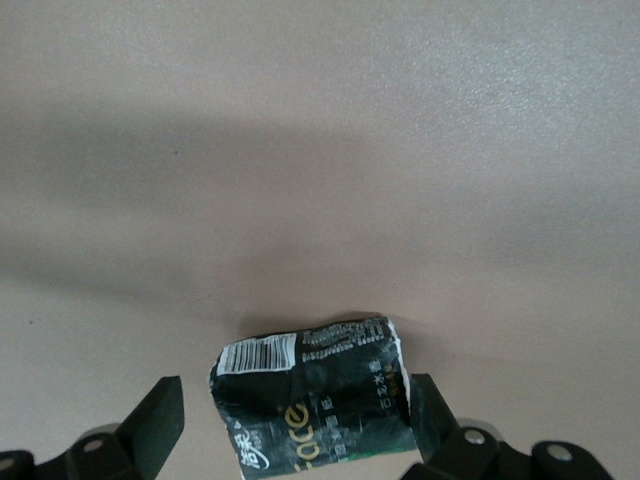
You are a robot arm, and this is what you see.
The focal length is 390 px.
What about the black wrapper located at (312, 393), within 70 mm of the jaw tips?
Yes
